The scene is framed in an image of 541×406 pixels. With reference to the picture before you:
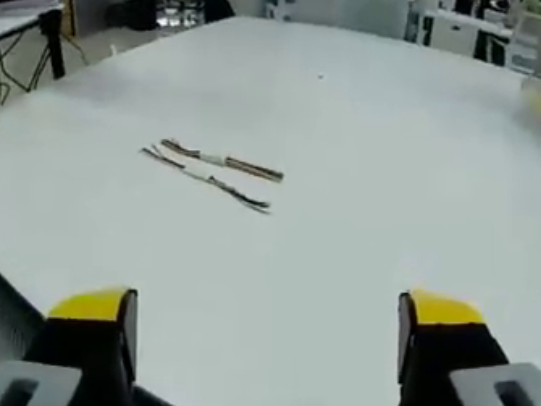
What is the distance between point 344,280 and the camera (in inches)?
10.23

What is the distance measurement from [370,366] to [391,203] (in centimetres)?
18.1

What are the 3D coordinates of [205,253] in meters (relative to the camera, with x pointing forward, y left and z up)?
(0.275, 0.052, -0.042)

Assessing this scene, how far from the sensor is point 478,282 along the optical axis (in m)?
0.253

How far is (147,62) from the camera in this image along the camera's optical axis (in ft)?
2.212

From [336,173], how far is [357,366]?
22.1 cm

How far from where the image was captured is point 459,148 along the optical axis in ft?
1.430

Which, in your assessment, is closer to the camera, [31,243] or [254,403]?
[254,403]

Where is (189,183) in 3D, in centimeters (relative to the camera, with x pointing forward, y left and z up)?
(34.4, 8.3, 1.9)

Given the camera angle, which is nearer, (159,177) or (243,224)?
(243,224)

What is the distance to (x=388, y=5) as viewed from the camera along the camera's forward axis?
102.9cm

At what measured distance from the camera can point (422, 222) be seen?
314 millimetres

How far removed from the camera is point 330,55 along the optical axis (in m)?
0.772

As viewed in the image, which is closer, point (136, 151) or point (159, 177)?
point (159, 177)

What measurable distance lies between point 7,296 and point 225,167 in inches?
10.30

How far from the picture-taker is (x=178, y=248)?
10.88 inches

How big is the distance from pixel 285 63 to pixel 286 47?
154mm

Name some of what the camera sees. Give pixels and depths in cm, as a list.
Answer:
- white table [409,173]: 37.9 cm
